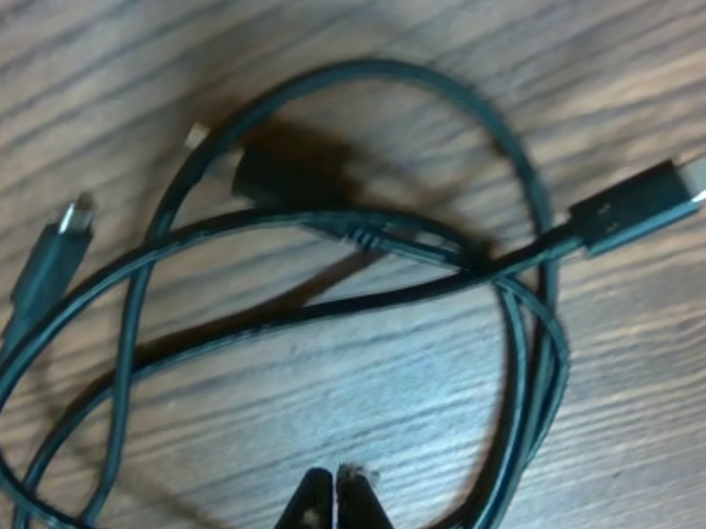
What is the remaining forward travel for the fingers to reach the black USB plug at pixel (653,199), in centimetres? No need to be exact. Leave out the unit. 4
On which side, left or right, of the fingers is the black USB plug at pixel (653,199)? right
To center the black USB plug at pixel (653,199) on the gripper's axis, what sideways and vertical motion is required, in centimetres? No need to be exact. 6 to the right, 4 up
